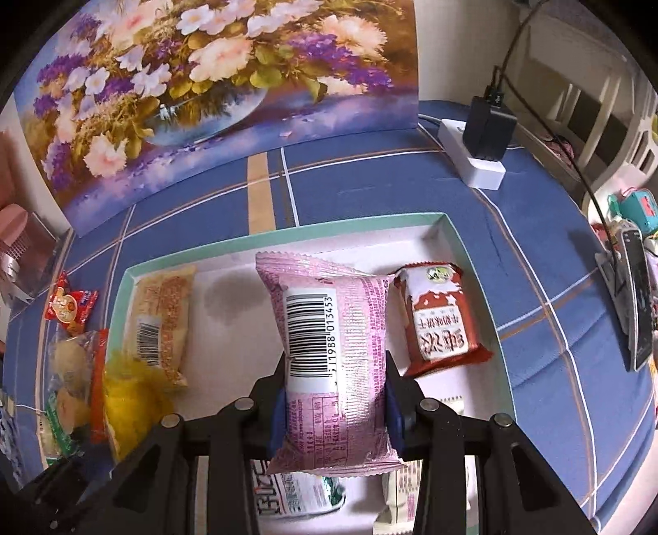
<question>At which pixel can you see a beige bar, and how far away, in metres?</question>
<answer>column 161, row 321, 0.147 metres</answer>
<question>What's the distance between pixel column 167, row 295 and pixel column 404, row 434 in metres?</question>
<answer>around 0.173 metres</answer>
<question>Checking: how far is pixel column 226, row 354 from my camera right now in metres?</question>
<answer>around 0.169 metres</answer>
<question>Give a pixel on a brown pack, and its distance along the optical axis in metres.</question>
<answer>column 440, row 319, 0.145 metres</answer>
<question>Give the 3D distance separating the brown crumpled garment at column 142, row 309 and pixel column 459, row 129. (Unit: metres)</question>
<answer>not in the image</answer>
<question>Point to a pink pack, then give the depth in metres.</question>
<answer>column 333, row 354, 0.089 metres</answer>
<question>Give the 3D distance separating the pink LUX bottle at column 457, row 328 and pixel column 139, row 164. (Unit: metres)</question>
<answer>pink LUX bottle not found</answer>
